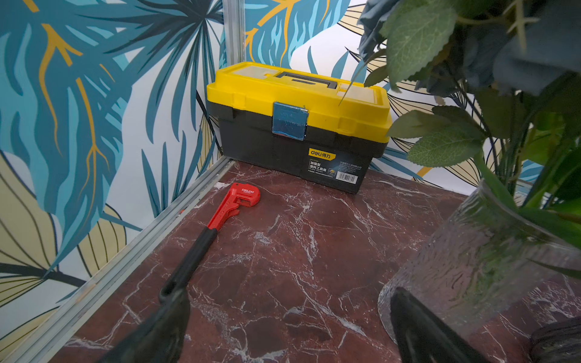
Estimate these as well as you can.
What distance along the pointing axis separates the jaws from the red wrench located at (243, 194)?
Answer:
27 cm.
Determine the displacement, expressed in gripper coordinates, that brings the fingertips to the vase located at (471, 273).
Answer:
15 cm to the right, 5 cm down and 6 cm forward.
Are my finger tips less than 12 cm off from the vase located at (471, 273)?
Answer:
Nope.
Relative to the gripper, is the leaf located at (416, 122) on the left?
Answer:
Nope.
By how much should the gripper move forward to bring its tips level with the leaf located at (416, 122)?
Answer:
11 cm.
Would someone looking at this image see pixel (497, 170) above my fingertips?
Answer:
Yep.
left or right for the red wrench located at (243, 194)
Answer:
Left.
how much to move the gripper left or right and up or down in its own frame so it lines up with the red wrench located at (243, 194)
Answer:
9 cm to the left and 10 cm down.
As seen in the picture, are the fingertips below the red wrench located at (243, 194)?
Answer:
Yep.
